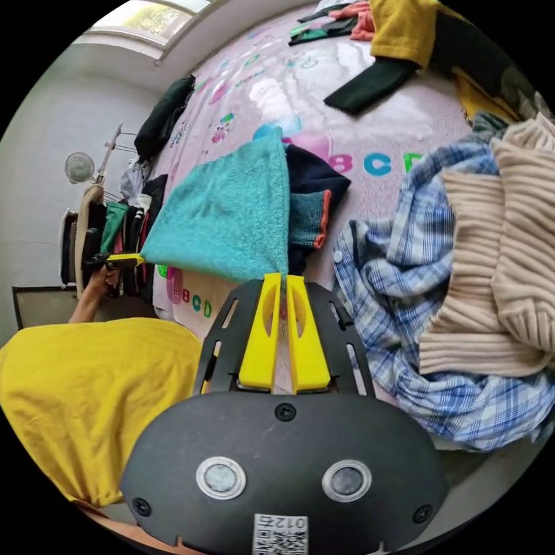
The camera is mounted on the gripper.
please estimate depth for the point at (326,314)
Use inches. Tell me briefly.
3.4 inches, roughly.
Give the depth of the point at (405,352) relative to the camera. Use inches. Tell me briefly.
Around 5.8 inches.
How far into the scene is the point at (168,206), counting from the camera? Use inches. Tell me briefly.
Maybe 11.2 inches.
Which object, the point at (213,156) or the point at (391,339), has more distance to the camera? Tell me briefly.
That would be the point at (213,156).
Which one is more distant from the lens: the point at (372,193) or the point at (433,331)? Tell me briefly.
The point at (372,193) is more distant.
